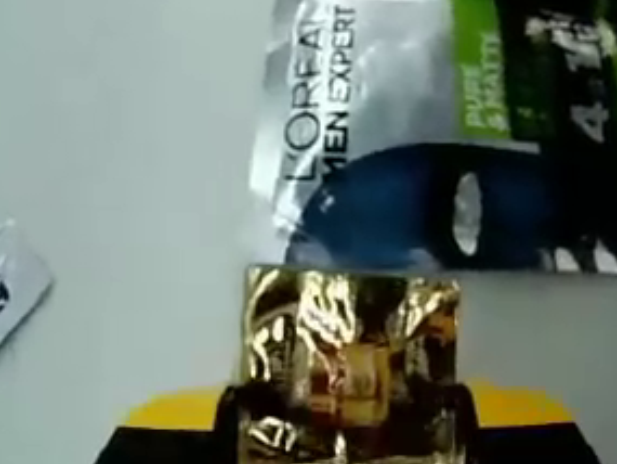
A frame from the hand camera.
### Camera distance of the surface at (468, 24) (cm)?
14.2 cm.

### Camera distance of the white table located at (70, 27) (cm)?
15.7 cm.

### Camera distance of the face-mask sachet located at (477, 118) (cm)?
13.5 cm.

